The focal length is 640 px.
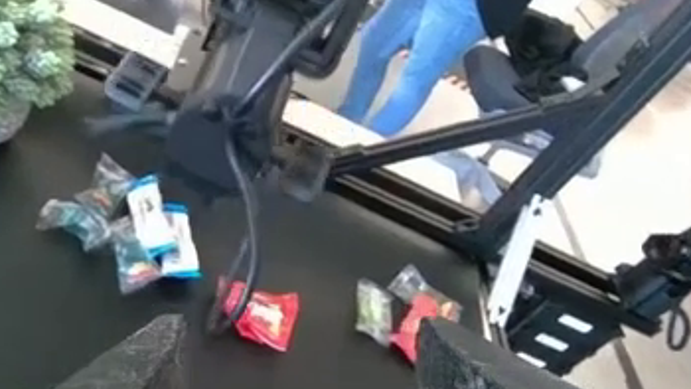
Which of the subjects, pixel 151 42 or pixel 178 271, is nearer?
pixel 178 271

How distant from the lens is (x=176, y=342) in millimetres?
89

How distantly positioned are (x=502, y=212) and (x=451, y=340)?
0.701 meters

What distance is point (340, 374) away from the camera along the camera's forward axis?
1.806ft

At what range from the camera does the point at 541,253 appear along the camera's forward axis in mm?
877

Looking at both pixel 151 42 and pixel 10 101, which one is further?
pixel 151 42

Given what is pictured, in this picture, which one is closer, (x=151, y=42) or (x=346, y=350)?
(x=346, y=350)

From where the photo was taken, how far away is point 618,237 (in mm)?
3126

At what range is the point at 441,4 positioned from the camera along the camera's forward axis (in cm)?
188.6

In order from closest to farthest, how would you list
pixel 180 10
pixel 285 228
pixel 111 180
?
1. pixel 111 180
2. pixel 285 228
3. pixel 180 10

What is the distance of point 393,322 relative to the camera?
0.633 meters

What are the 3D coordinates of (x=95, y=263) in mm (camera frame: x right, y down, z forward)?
(-202, 56, 494)

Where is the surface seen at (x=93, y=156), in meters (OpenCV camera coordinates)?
(-0.238, -0.036, 0.582)

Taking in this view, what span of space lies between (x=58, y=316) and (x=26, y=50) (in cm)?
20.9

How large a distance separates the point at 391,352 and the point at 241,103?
0.337m

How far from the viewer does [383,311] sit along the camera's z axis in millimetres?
628

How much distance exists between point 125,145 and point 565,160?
465 mm

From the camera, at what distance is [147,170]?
23.76 inches

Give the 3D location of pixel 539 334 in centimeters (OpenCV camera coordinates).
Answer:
(25.1, 18.5, 87.2)

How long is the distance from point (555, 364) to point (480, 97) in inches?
70.01

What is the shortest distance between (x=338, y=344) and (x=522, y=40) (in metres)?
2.460

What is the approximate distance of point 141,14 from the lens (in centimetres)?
243.5

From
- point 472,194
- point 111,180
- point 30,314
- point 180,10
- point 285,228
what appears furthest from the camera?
point 180,10
